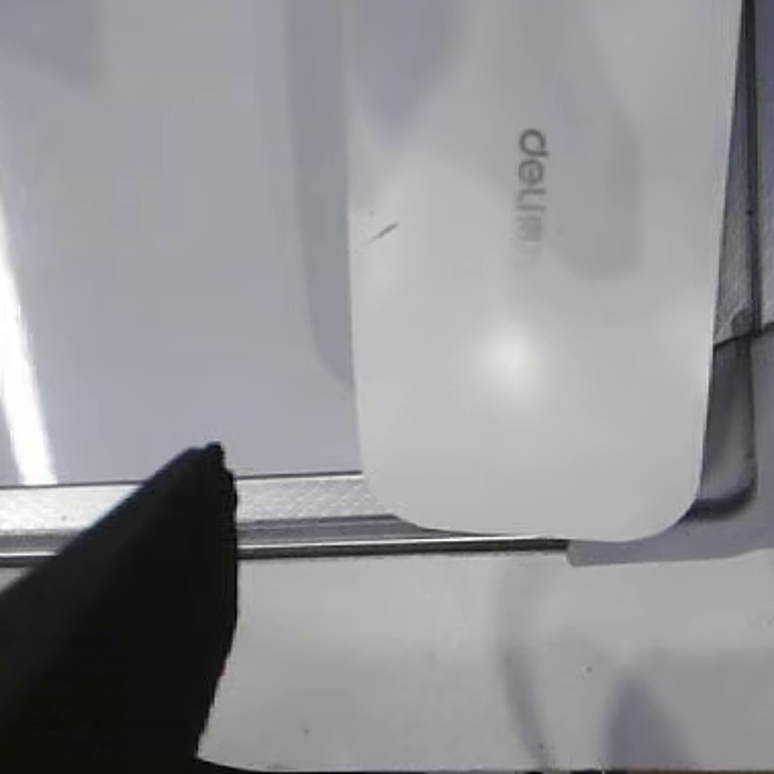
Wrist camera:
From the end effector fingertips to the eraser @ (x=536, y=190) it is 6 cm.
